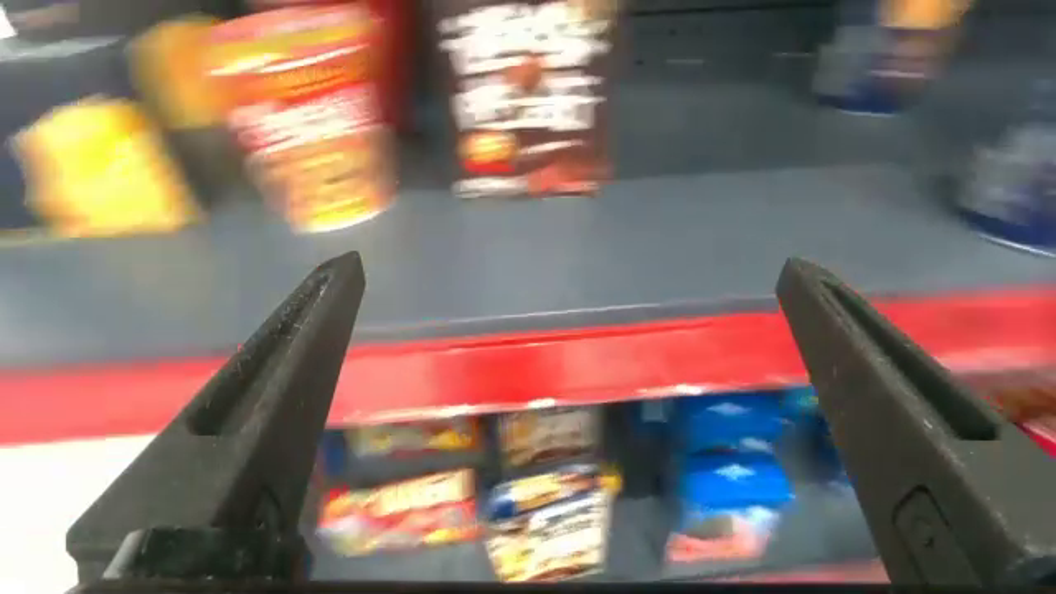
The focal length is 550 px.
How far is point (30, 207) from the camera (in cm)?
32.0
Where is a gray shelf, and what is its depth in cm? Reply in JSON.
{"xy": [662, 248], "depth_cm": 31.1}
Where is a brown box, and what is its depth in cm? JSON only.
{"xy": [527, 99], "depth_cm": 30.0}
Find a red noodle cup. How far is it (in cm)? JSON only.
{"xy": [314, 114], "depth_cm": 27.3}
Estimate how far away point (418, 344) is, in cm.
26.8
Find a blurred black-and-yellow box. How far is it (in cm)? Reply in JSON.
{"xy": [99, 165], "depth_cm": 30.3}
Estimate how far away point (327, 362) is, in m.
0.103
